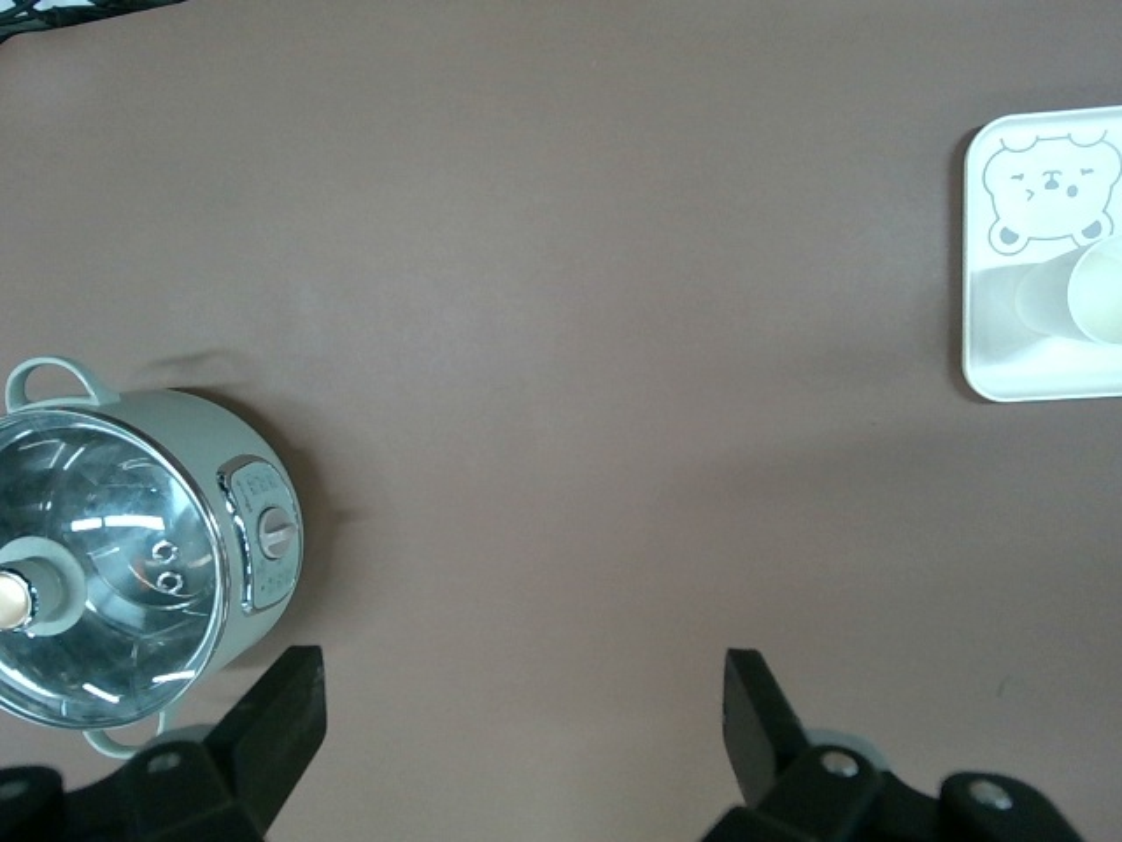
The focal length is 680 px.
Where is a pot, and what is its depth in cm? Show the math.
Pixel: (130, 563)
Edge pixels: (151, 392), (151, 713)
Apparent size = 713 - 392 = 321 px
Actual size ~ 25.0 cm
Depth = focal length * actual size / apparent size = 680 * 25.0 / 321 = 53.0 cm
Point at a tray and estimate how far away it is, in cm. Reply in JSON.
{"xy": [1033, 264], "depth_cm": 53.7}
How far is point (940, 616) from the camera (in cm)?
57.9
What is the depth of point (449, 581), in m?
0.609
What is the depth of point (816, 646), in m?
0.590
